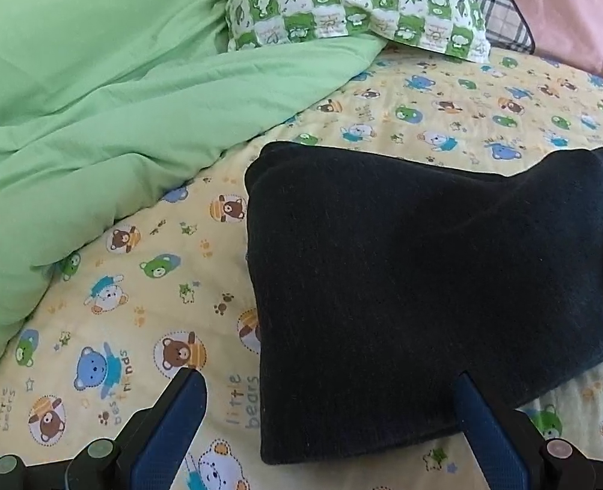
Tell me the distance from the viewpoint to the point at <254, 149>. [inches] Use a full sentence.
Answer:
Along the camera's viewing axis, the point at <254, 149> is 14 in out.
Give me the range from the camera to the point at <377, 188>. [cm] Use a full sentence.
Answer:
The point at <377, 188> lies at roughly 18 cm from the camera.
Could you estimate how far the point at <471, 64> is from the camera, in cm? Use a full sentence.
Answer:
From the viewpoint of this photo, the point at <471, 64> is 46 cm away.
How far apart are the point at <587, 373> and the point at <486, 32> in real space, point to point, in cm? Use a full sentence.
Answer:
A straight line from the point at <587, 373> to the point at <486, 32> would be 52 cm long.
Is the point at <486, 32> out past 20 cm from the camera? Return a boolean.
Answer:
true
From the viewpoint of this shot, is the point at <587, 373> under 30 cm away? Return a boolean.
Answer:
true
